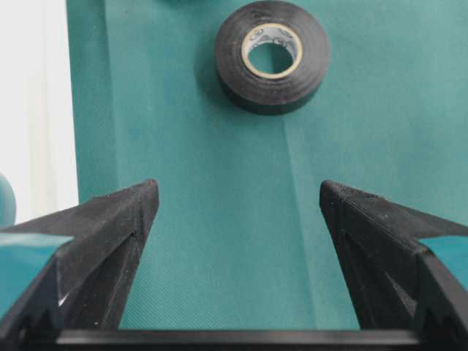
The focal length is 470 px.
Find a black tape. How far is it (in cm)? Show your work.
Position in the image: (262, 95)
Edges: (216, 57), (329, 57)
Apparent size = 329 - 216 = 113 px
Actual size: about 6.9 cm
Distance from the camera = focal length * actual size / apparent size = 470 * 6.9 / 113 = 28.7 cm
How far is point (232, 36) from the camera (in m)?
0.287
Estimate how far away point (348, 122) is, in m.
0.291
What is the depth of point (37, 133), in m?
0.289
